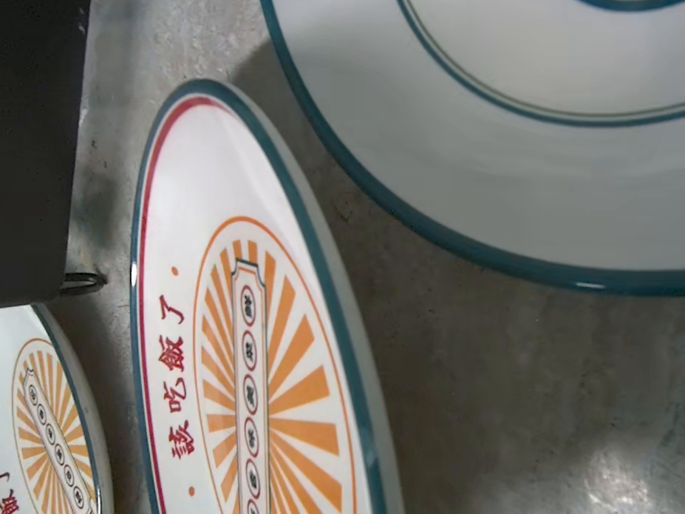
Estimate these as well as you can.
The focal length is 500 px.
Prompt: Checking: how far is the spot at pixel (x=584, y=419) from my camera right now? Answer in mm.
Response: 116mm

Prompt: Checking: how far is the spot at pixel (x=77, y=373) from my camera right now? Answer in mm.
Response: 258mm

Prompt: Checking: how far is the spot at pixel (x=153, y=147) from my camera right now? Answer in mm.
Response: 180mm

Prompt: Checking: how far is the spot at pixel (x=341, y=282) from my camera right now? Answer in mm.
Response: 87mm

Prompt: Checking: how far is the spot at pixel (x=263, y=397) from my camera right now? Answer in mm.
Response: 167mm

Prompt: Checking: how far is the spot at pixel (x=581, y=384) from my camera right now? Answer in mm.
Response: 116mm

Prompt: How far off is the spot at pixel (x=110, y=37) from whoever took this picture? Answer in mm.
Response: 245mm

